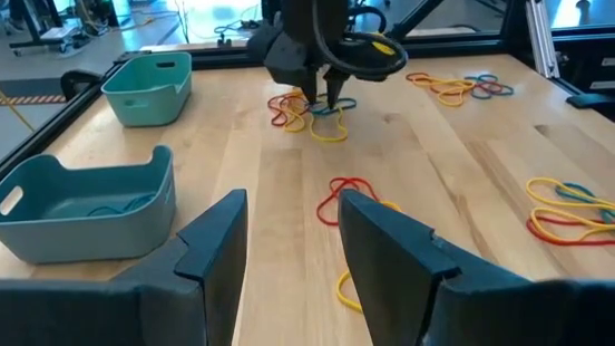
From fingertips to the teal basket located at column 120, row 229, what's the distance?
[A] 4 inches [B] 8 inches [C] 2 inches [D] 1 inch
[B] 8 inches
